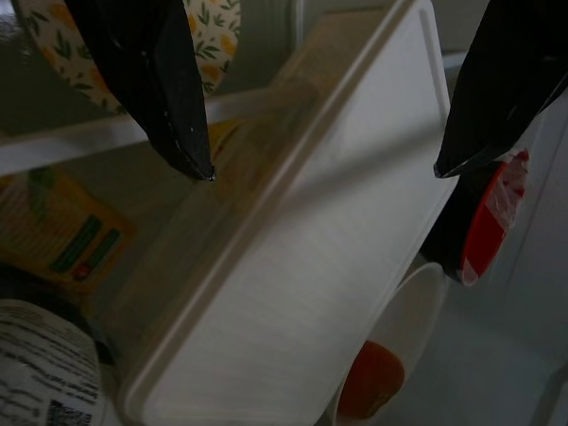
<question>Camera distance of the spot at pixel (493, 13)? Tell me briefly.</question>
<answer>Maybe 78 millimeters.</answer>
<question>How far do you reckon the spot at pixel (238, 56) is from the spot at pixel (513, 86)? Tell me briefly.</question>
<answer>approx 267 millimeters</answer>
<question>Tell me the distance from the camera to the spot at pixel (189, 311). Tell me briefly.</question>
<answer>Maybe 158 millimeters.</answer>
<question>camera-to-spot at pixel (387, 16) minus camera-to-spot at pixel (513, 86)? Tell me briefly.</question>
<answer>The spot at pixel (387, 16) sits 102 millimeters further back.</answer>
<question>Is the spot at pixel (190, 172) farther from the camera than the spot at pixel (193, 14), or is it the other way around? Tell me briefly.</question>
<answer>The spot at pixel (193, 14) lies farther out.</answer>
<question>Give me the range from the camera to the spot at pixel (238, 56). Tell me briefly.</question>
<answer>Depth: 306 millimeters.</answer>
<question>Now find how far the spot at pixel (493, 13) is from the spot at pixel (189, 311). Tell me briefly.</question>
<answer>Close to 144 millimeters.</answer>
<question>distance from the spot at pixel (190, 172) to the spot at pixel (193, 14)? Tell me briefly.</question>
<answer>Estimated: 209 millimeters.</answer>
